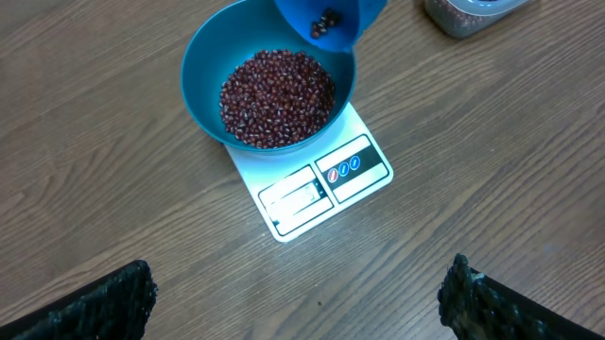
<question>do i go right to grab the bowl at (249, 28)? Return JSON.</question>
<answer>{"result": false}</answer>
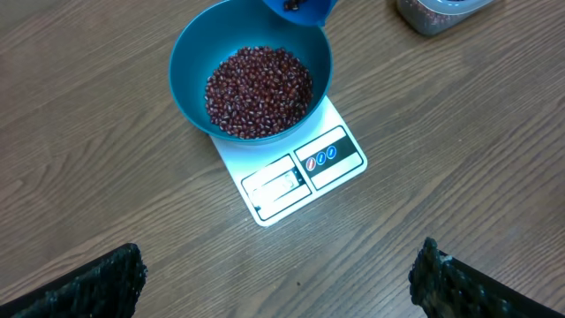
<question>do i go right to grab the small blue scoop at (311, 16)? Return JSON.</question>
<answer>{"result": true}</answer>
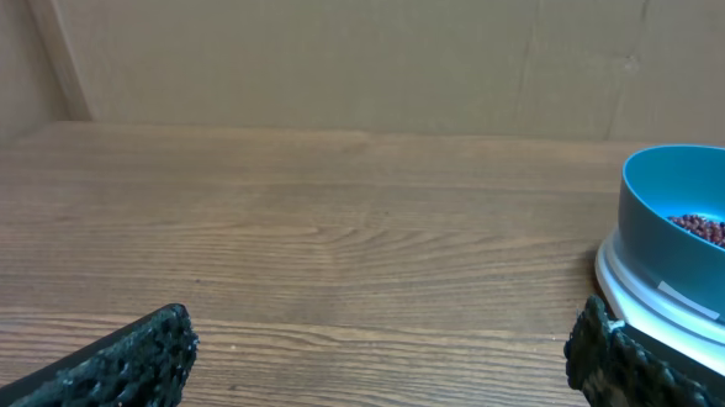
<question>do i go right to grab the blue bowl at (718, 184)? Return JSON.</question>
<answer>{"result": true}</answer>
